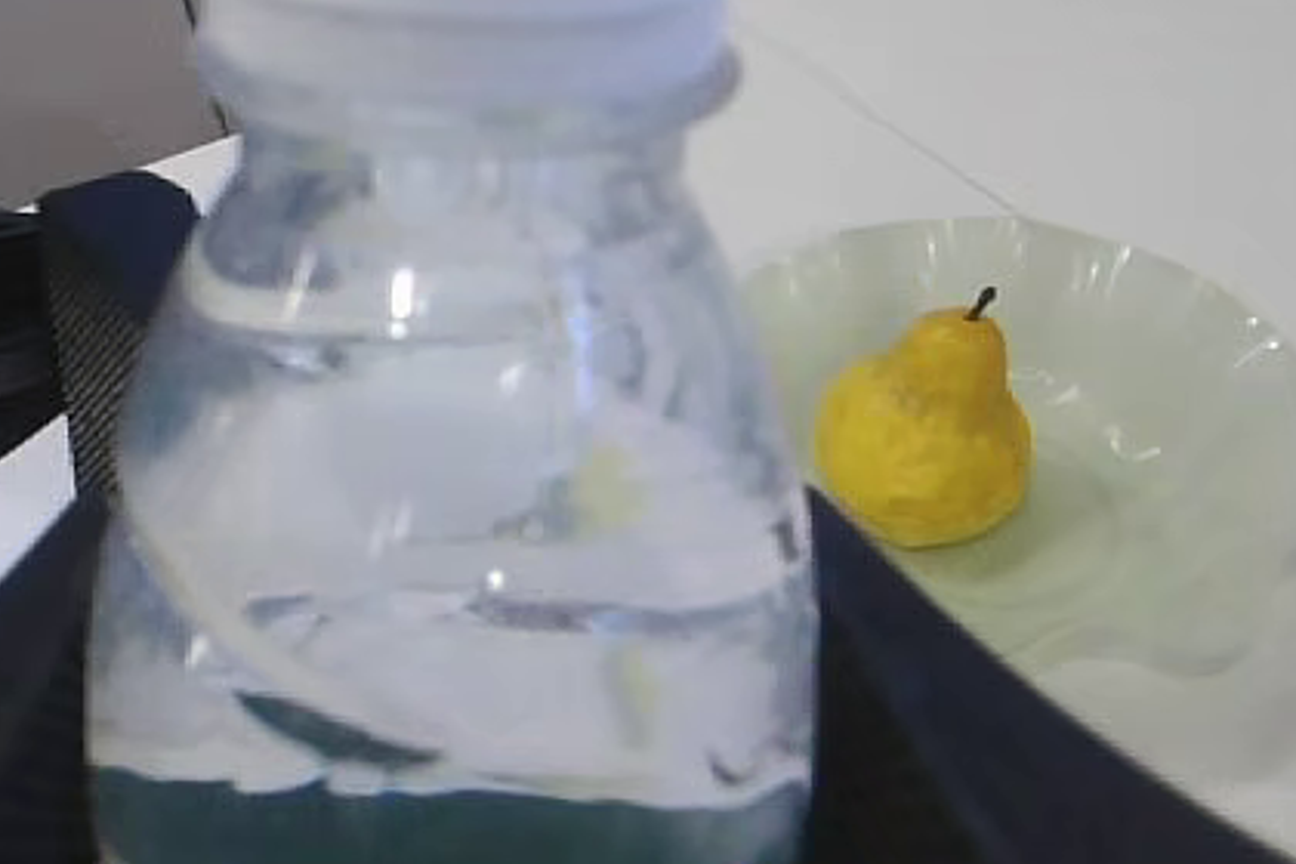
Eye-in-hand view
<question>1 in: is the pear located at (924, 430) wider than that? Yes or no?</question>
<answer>yes</answer>
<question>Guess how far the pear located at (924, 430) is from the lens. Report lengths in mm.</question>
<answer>547 mm</answer>
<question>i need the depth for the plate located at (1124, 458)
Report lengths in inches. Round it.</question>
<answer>23 in</answer>
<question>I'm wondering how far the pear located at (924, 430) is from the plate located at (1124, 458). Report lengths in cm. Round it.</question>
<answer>11 cm</answer>
